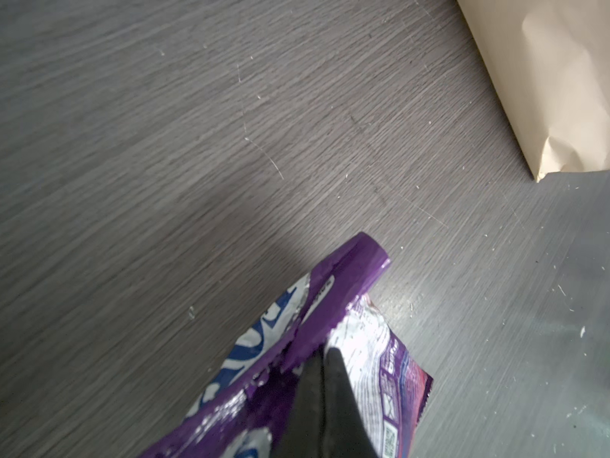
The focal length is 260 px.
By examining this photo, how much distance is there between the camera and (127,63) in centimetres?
12.2

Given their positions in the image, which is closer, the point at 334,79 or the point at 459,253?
the point at 334,79

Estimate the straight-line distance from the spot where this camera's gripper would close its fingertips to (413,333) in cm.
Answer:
11.0

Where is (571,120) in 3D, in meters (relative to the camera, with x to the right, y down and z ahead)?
(0.201, -0.077, 0.178)

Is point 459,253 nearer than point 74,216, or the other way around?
point 74,216

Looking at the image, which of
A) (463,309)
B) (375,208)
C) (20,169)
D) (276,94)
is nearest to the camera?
(20,169)

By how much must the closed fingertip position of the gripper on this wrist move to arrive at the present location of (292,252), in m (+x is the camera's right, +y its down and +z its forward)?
(-0.012, -0.035, 0.051)

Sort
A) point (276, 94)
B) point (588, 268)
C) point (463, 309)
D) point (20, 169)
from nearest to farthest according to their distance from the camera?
point (20, 169) → point (276, 94) → point (463, 309) → point (588, 268)

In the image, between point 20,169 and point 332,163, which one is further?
point 332,163

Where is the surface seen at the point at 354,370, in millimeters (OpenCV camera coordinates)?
(17, 45, 87)

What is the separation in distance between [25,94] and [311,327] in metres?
0.144

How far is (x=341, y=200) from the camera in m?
0.160

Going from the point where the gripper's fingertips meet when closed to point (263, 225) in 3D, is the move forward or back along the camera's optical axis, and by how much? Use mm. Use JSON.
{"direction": "forward", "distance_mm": 46}

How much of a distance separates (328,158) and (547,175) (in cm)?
24.8

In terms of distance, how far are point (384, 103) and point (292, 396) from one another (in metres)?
0.171

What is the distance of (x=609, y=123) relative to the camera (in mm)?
166

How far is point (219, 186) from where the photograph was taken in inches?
5.29

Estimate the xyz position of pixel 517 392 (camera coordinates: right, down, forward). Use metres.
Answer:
(0.185, 0.134, 0.216)

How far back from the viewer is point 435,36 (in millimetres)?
193

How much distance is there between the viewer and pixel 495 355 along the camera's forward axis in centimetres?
20.7

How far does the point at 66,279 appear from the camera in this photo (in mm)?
113

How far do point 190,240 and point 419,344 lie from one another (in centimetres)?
16.3

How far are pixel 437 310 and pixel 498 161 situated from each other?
0.457 feet

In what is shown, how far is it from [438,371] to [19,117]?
26.6 cm

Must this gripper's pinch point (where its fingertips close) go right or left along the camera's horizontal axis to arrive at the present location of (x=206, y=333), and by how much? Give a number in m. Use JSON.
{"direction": "left", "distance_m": 0.054}

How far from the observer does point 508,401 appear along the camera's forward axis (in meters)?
0.211

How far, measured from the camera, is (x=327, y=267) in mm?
97
